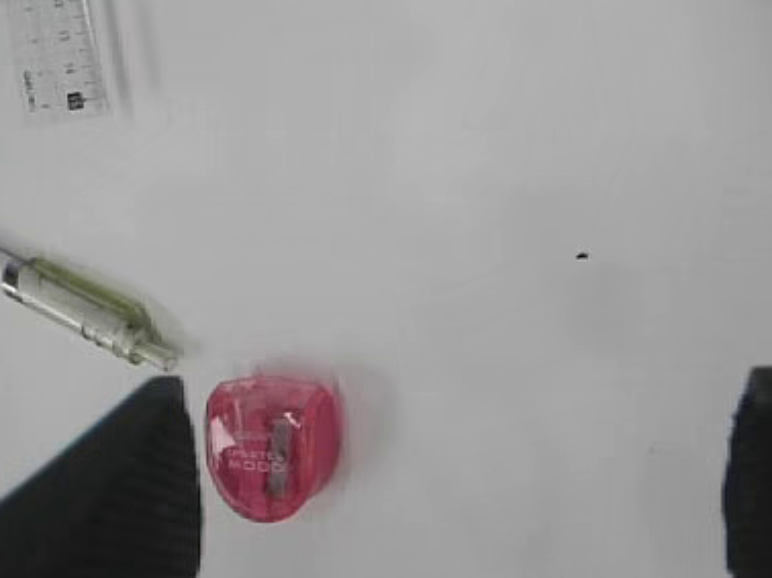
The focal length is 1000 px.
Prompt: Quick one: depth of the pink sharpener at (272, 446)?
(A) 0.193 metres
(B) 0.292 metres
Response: B

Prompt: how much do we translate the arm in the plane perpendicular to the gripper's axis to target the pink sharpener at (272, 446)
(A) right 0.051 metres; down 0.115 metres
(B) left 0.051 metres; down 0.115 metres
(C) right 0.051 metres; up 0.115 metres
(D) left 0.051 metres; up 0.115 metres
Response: B

